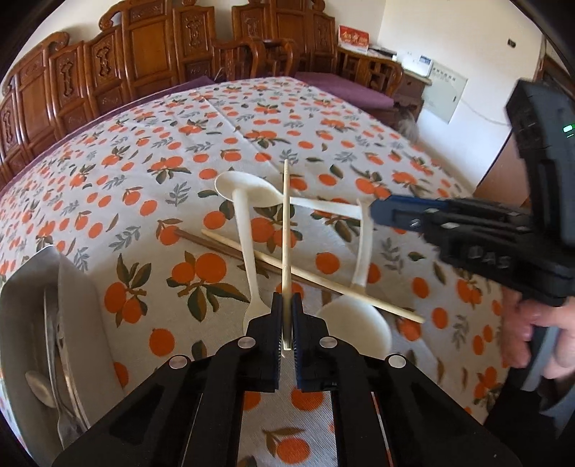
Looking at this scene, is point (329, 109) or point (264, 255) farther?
point (329, 109)

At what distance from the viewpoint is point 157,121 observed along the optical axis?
31.0 centimetres

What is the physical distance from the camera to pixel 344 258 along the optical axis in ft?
0.593

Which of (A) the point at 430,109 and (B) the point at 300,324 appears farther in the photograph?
(A) the point at 430,109

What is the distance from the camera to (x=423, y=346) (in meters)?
0.140

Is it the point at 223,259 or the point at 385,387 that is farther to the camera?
the point at 223,259

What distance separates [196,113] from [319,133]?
0.228m

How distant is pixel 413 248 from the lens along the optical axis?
0.195 meters

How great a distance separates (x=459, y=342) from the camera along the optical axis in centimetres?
14.0

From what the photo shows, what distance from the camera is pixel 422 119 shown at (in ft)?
4.162

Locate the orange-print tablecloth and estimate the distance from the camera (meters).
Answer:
(119, 158), 0.241 meters

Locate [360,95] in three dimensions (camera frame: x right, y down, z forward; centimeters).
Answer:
(32.8, -66.8, 78.7)

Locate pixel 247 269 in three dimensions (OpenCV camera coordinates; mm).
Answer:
(-30, 18, 162)

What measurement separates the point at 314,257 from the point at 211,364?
0.126 m

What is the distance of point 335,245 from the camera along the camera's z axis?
0.615 ft

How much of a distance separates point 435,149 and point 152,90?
1.890 m

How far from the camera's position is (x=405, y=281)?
173 mm

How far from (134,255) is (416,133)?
185.7 centimetres
